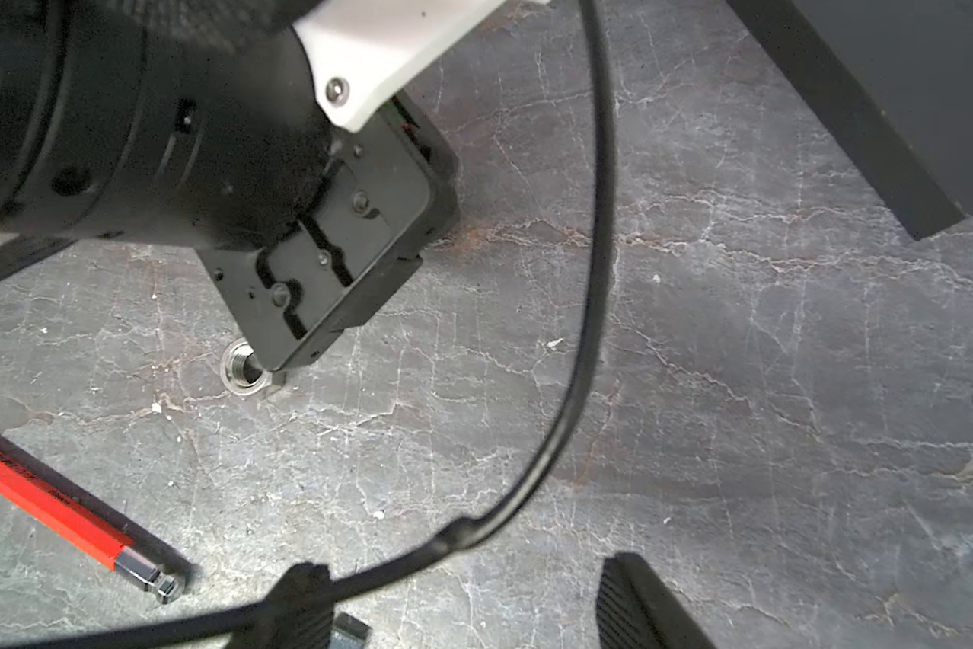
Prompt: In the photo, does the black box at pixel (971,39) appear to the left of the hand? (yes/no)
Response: No.

